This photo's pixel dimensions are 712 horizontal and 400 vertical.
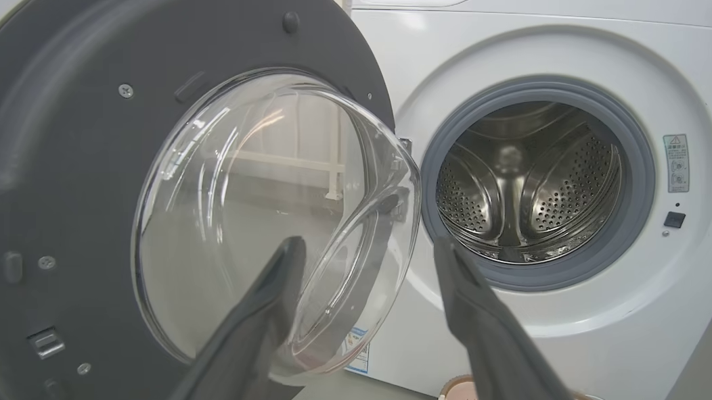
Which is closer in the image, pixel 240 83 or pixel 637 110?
pixel 240 83

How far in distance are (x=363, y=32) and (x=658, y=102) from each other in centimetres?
39.3

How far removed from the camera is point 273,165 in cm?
26.8

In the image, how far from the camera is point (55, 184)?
0.537ft

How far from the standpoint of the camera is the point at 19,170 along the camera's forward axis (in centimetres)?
15.1

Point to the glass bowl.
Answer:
[254, 219]

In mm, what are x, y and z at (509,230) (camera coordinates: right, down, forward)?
(388, 78, 819)

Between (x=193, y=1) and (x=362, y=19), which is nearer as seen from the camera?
(x=193, y=1)

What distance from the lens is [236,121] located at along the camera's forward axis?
0.237 metres

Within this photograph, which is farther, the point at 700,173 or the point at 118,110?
the point at 700,173

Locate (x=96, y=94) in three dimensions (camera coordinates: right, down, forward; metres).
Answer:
(-0.133, -0.054, 0.169)

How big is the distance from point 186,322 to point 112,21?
193mm

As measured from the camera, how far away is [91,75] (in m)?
0.165

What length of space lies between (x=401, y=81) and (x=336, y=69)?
0.176 meters

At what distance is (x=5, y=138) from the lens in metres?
0.149

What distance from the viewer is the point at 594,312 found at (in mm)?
495

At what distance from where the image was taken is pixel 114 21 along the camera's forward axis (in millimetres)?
170

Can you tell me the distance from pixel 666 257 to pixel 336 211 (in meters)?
0.472
